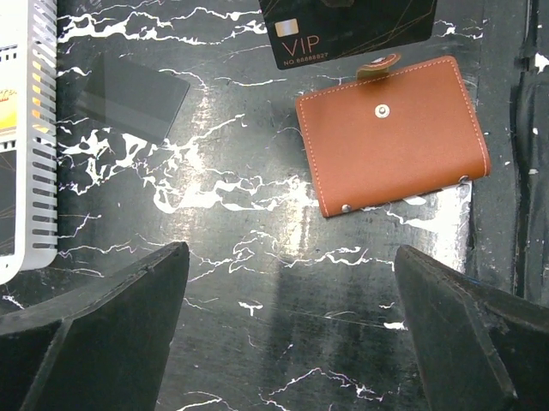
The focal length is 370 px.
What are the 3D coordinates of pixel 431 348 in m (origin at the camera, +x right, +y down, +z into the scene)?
(0.047, 0.043, 0.108)

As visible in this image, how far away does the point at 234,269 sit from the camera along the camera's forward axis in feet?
0.834

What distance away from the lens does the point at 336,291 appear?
236 millimetres

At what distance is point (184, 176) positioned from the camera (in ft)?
0.895

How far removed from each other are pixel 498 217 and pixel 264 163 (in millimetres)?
157

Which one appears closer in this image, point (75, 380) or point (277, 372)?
point (75, 380)

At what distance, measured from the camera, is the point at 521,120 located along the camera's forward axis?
0.229m

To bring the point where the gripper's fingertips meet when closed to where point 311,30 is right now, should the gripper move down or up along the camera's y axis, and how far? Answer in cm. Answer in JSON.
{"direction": "up", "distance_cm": 10.8}

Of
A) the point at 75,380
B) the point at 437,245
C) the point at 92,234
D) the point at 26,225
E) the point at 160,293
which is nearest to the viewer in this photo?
the point at 75,380

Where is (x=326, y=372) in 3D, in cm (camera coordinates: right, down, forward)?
(3.3, 10.6, 23.0)

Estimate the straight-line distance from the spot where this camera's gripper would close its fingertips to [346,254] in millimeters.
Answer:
99

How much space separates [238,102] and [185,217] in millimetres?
92

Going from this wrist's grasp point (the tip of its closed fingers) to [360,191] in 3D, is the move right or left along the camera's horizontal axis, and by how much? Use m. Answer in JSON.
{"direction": "right", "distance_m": 0.046}

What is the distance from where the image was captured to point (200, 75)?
0.283 meters

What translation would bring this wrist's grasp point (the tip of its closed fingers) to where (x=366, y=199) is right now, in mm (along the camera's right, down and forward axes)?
(50, -23, 75)

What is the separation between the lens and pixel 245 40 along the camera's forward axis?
0.914 ft

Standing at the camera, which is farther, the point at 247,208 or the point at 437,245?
the point at 247,208

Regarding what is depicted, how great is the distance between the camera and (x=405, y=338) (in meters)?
0.223

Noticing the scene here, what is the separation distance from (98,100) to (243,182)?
14.0 cm

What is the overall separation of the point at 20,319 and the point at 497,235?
0.242 metres

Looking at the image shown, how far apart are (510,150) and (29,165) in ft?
1.058

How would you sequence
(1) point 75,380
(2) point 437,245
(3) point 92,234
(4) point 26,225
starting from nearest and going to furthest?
(1) point 75,380, (2) point 437,245, (4) point 26,225, (3) point 92,234

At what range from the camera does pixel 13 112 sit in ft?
0.967

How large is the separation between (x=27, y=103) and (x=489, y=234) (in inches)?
12.65

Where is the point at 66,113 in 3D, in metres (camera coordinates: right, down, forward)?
(-0.166, -0.074, 0.305)

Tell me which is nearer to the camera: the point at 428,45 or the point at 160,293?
the point at 160,293

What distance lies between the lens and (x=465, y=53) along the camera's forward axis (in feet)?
0.787
